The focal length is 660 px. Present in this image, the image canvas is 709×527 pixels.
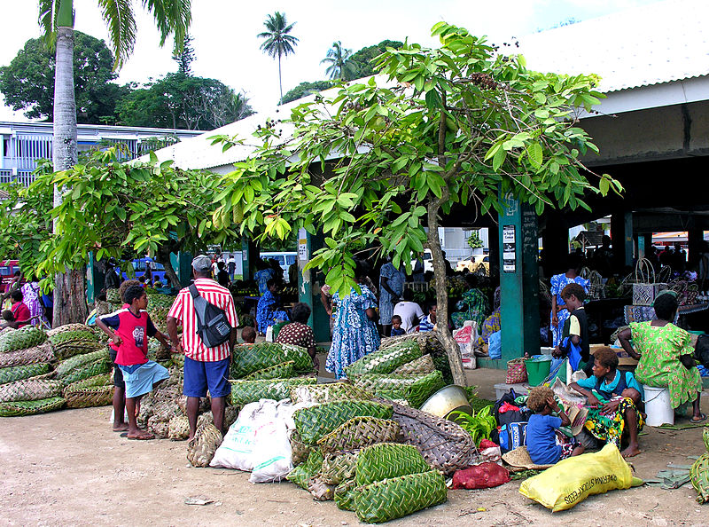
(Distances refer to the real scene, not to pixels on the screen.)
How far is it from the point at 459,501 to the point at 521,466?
29.1 inches

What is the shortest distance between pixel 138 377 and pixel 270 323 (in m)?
5.98

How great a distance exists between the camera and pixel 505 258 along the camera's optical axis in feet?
30.5

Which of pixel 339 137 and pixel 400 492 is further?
pixel 339 137

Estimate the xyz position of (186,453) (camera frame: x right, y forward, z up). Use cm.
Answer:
(-154, 604, -174)

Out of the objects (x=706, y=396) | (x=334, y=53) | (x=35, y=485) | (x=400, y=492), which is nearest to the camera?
(x=400, y=492)

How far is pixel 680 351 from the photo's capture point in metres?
6.09

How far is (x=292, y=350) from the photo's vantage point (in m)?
6.66

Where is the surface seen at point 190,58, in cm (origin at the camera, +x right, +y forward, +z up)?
(-1317, 5275, 1644)

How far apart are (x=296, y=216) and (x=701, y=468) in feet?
11.9

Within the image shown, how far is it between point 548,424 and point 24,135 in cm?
3631

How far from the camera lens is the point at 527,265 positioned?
923cm

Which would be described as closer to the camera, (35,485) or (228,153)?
(35,485)

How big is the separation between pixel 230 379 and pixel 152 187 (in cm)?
363

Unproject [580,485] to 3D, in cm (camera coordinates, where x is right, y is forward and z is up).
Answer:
(151, 439, -148)

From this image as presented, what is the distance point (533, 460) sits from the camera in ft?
17.0

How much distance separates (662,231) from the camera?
24.8 meters

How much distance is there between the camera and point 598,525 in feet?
13.5

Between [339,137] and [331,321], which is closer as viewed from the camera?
[339,137]

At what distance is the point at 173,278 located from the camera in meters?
9.41

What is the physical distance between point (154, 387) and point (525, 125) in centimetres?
480

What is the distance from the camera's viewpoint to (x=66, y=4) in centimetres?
1082

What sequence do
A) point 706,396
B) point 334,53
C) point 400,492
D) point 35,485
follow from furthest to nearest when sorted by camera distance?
point 334,53 > point 706,396 > point 35,485 > point 400,492
